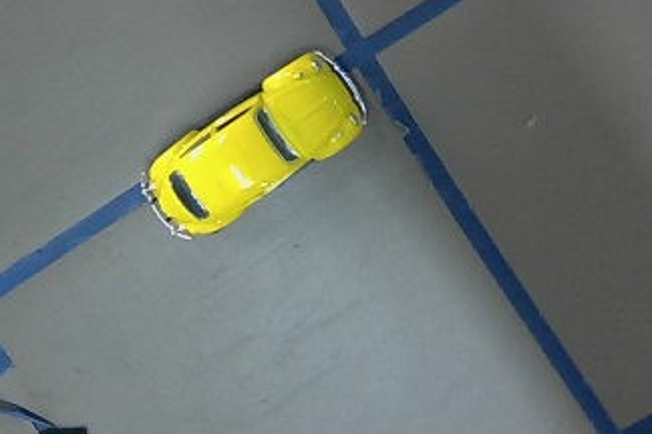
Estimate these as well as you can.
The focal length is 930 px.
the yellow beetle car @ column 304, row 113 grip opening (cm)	4.2
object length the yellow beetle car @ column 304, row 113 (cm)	11.3
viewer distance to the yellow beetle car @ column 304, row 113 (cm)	42.8
